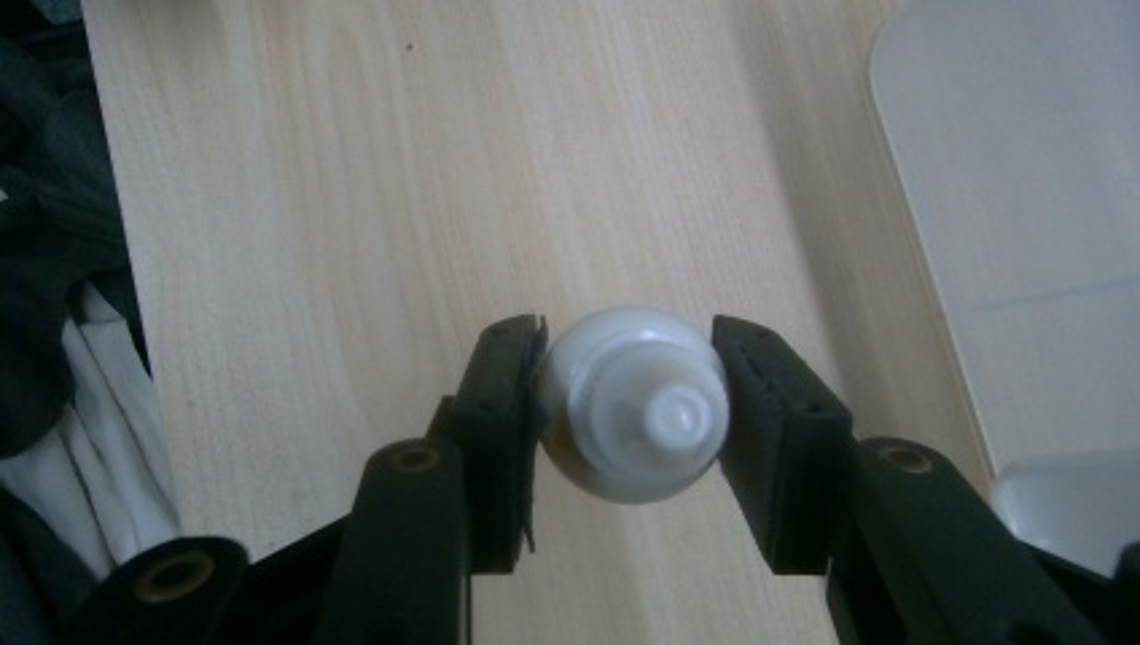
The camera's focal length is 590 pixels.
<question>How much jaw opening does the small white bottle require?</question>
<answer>approx. 1.0 in</answer>
